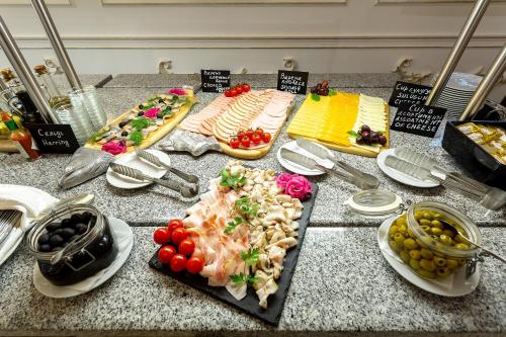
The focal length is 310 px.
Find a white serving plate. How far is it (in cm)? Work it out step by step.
Position in the image: (426, 282)
Edges: (377, 243), (470, 292)
Size in pixels = sqrt((470 - 377)^2 + (292 - 243)^2) = 105 px
Physical size: about 16.5 cm
Depth = focal length * physical size / size in pixels = 310 * 16.5 / 105 = 48.7 cm
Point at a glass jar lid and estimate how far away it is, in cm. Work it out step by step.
Position in the image: (374, 202)
Edges: (344, 202), (401, 203)
Size in pixels = sqrt((401 - 344)^2 + (203 - 202)^2) = 57 px
Physical size: about 11.3 cm
Depth = focal length * physical size / size in pixels = 310 * 11.3 / 57 = 61.5 cm
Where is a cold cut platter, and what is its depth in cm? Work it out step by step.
Position in the image: (240, 240)
Edges: (183, 282), (307, 181)
Size in pixels = sqrt((307 - 183)^2 + (282 - 181)^2) = 160 px
Physical size: about 28.3 cm
Depth = focal length * physical size / size in pixels = 310 * 28.3 / 160 = 54.8 cm
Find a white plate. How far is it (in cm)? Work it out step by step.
Position in the image: (98, 277)
Edges: (47, 296), (133, 237)
Size in pixels = sqrt((133 - 47)^2 + (296 - 237)^2) = 104 px
Physical size: about 16.9 cm
Depth = focal length * physical size / size in pixels = 310 * 16.9 / 104 = 50.4 cm
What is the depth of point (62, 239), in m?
0.478
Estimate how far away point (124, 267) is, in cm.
53.8
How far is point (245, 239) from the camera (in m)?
0.559
